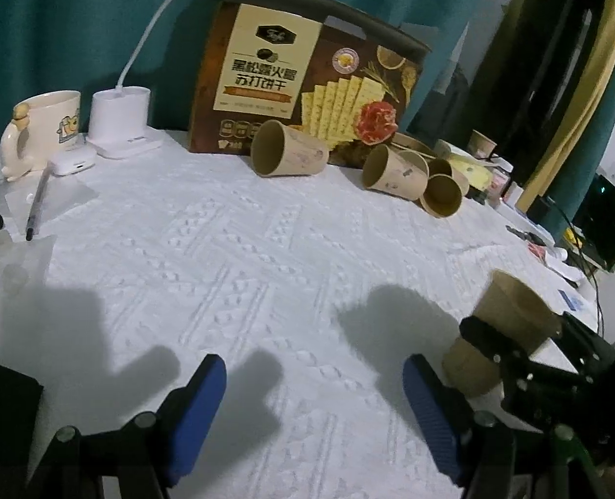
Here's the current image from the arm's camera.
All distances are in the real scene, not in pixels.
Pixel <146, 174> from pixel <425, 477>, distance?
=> about 38.9 centimetres
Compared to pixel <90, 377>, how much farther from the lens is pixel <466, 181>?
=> about 42.4 centimetres
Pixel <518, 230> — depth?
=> about 60.1 centimetres
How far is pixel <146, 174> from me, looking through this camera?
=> about 30.6 centimetres
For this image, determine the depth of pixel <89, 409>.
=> about 11.3 centimetres
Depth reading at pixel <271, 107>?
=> about 38.7 centimetres
